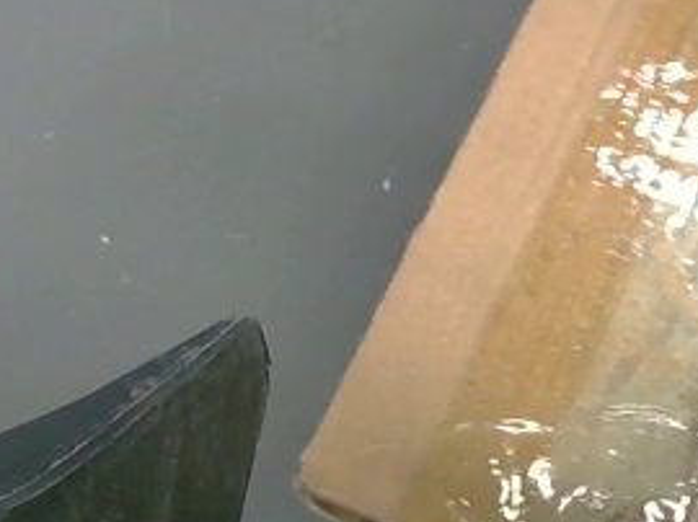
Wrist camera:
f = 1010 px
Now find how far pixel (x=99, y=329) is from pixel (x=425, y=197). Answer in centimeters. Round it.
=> around 13 cm
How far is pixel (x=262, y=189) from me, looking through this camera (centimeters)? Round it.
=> around 39 cm
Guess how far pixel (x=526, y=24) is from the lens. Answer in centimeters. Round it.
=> around 18 cm
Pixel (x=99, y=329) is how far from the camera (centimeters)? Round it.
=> around 39 cm
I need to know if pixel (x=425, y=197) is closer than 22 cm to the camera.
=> no
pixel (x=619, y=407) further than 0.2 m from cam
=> no
